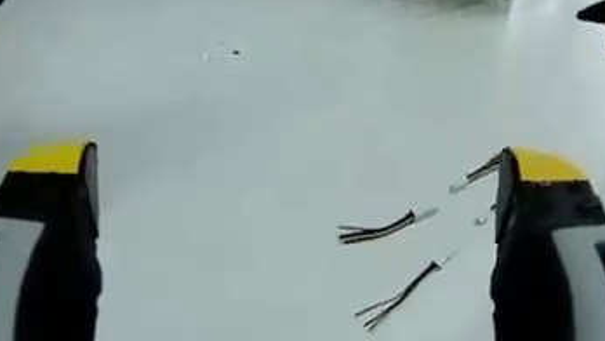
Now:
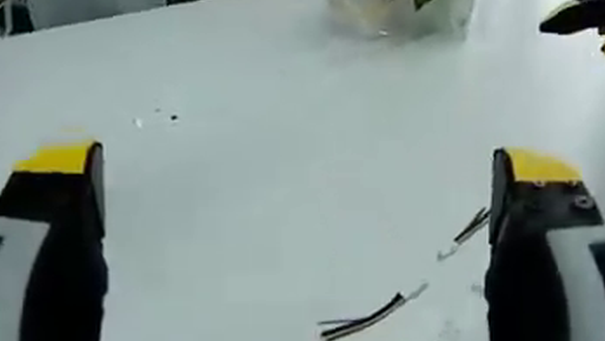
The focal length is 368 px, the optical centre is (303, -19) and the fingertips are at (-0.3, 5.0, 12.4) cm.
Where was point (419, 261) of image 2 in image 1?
[433, 190]
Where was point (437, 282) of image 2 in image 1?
[445, 210]
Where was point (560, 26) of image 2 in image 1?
[598, 16]
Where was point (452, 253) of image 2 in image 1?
[463, 188]
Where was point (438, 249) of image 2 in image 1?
[451, 183]
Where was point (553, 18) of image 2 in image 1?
[590, 8]
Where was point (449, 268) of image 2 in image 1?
[458, 201]
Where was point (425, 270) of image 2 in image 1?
[437, 198]
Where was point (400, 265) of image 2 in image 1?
[415, 191]
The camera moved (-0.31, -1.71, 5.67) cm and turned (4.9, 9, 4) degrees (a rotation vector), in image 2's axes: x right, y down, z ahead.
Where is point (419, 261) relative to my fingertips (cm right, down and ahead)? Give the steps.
Match in image 1: (433, 190)
Lens distortion: too large to triangulate
Depth ≈ 22.8 cm
Right of the camera ≈ 9.7 cm
Down from the camera ≈ 23.3 cm
Offset = (right, down, depth) - fingertips = (9.7, 23.3, 22.8) - (-0.3, 5.0, 12.4) = (10.0, 18.3, 10.4) cm
Is that point where the fingertips would close? no
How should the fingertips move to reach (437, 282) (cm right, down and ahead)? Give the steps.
Match in image 1: (445, 210)
Lens distortion: too large to triangulate
Depth ≈ 20.2 cm
Right of the camera ≈ 10.6 cm
Down from the camera ≈ 23.7 cm
Offset = (right, down, depth) - fingertips = (10.6, 23.7, 20.2) - (-0.3, 5.0, 12.4) = (10.9, 18.7, 7.8) cm
Is that point where the fingertips would close? no
